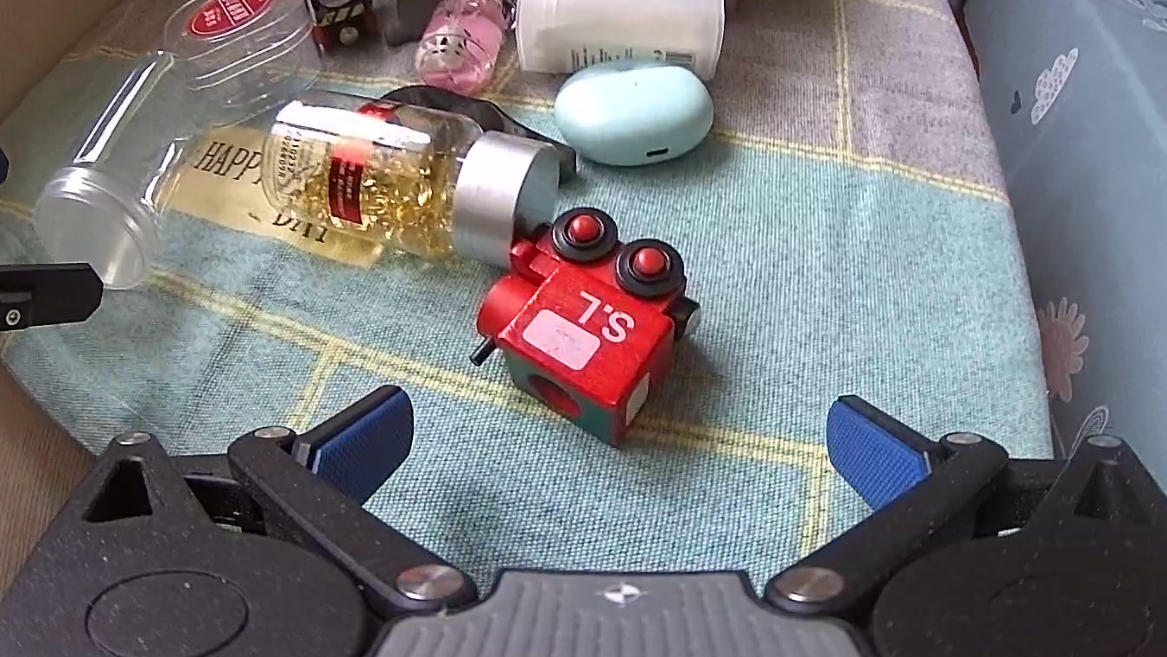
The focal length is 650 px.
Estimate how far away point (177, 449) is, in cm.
15.1
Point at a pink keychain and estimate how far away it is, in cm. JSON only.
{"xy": [463, 43], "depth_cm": 24.5}
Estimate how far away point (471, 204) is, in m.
0.17
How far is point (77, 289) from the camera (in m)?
0.14
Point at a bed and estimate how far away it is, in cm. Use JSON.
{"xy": [1163, 137], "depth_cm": 47.2}
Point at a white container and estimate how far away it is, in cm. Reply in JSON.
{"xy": [618, 9], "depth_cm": 24.1}
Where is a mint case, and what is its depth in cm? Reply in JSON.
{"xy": [634, 111], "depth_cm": 22.3}
